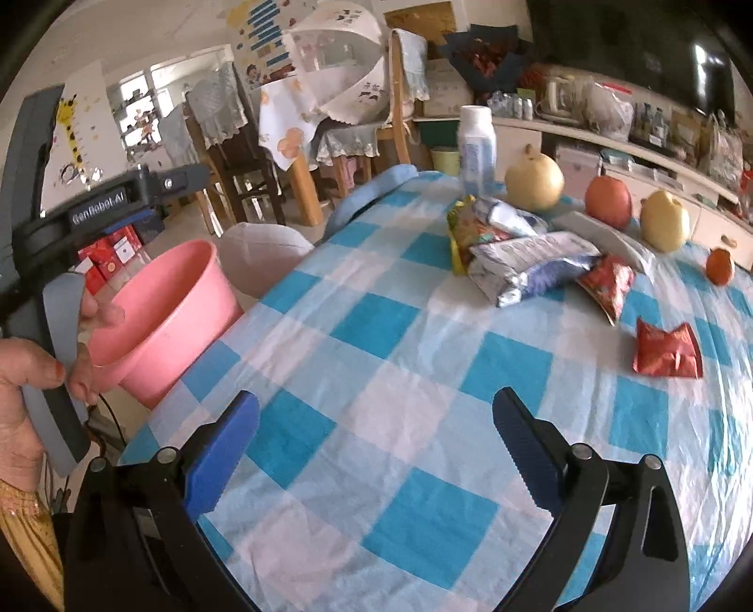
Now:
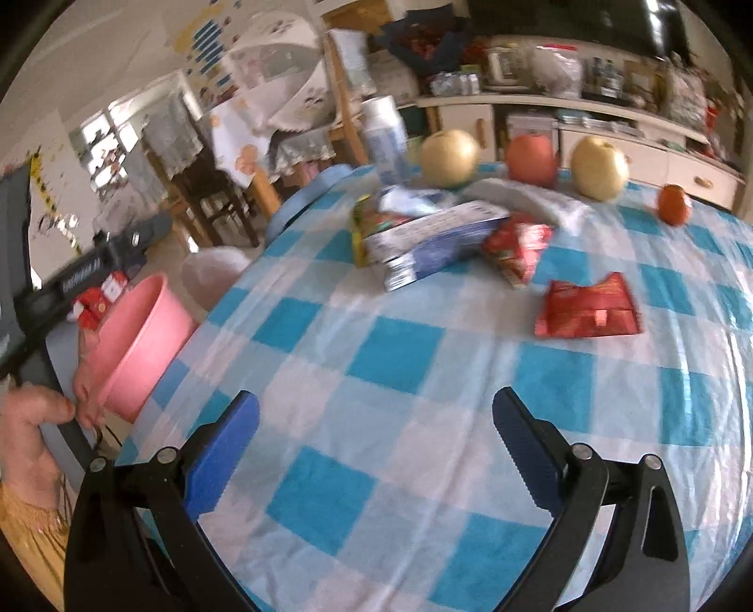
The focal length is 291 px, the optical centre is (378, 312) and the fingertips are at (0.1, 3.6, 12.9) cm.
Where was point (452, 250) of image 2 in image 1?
[554, 277]
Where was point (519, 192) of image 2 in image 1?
[610, 232]
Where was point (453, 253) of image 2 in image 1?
[554, 281]
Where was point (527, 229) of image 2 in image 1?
[620, 270]
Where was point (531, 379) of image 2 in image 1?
[625, 411]
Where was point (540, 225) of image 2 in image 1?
[626, 267]
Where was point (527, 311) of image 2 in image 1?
[621, 348]
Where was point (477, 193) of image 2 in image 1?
[566, 224]
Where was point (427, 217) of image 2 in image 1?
[526, 239]
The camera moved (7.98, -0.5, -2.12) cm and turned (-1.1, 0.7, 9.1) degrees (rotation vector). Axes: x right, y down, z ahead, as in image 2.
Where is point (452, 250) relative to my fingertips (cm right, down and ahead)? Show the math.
Match in image 1: (554, 277)
Lens distortion: too large to triangulate
Estimated depth ≈ 23.5 cm
Right of the camera ≈ 6.2 cm
Down from the camera ≈ -5.1 cm
From the fingertips = (right, down, depth) − fingertips = (6.2, -5.1, 23.5) − (0.1, 3.6, 12.9) = (6.1, -8.7, 10.6) cm
Would closing now pinch that exact spot? no
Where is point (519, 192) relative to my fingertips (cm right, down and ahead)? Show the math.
Match in image 1: (610, 232)
Lens distortion: too large to triangulate
Estimated depth ≈ 24.2 cm
Right of the camera ≈ 13.7 cm
Down from the camera ≈ -11.7 cm
From the fingertips = (right, down, depth) − fingertips = (13.7, -11.7, 24.2) − (0.1, 3.6, 12.9) = (13.6, -15.3, 11.3) cm
Would closing now pinch that exact spot? no
